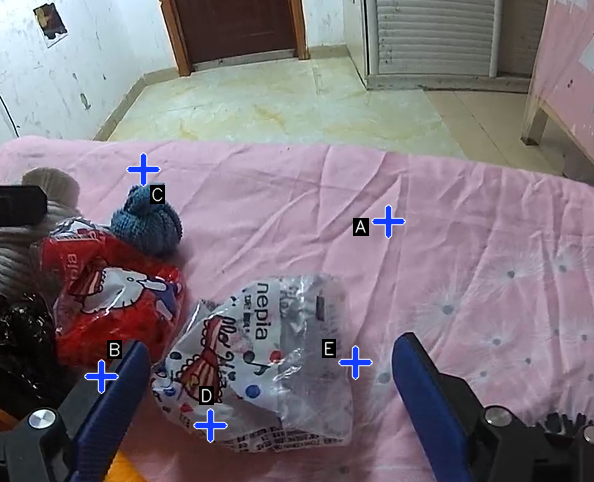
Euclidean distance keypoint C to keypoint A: 15.8 cm
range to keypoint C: 23.0 cm
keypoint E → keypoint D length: 5.8 cm
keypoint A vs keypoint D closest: keypoint D
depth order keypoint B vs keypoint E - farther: keypoint E
